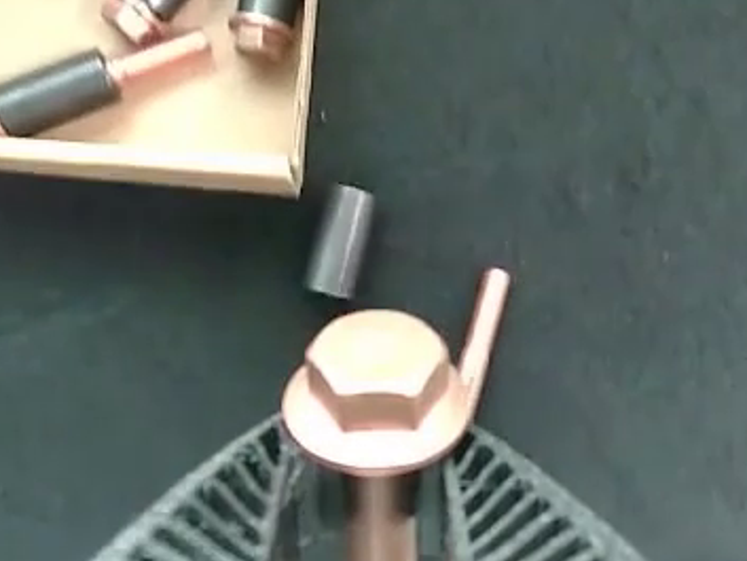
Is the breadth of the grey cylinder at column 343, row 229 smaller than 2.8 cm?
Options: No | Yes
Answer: Yes
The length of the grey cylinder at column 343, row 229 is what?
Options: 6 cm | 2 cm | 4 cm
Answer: 4 cm
